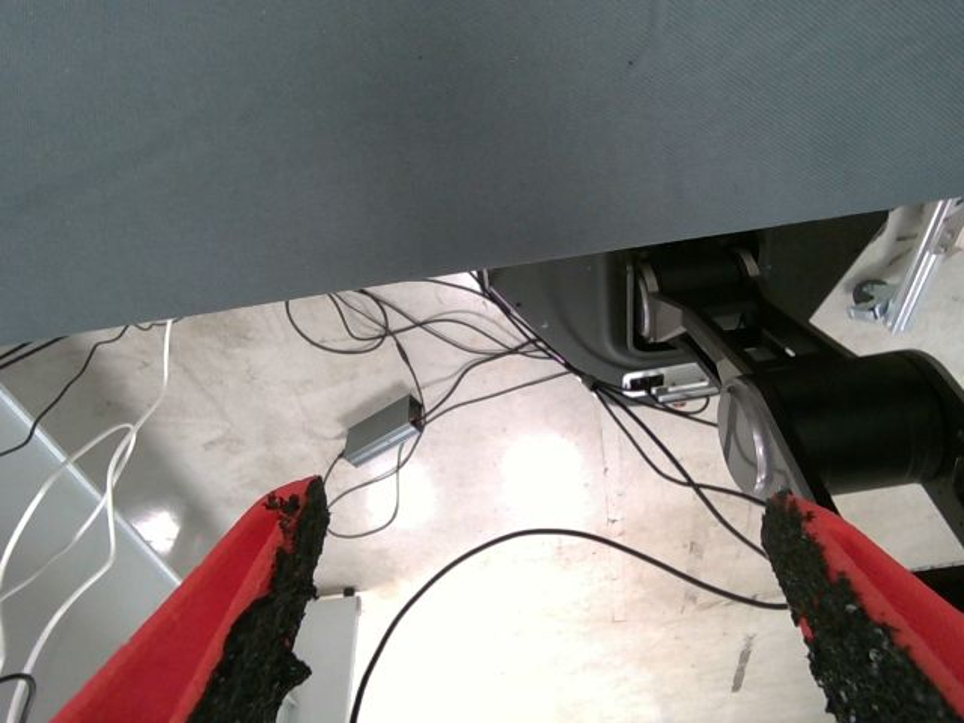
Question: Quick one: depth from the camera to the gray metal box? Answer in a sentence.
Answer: The gray metal box sits about 150.3 centimeters away.

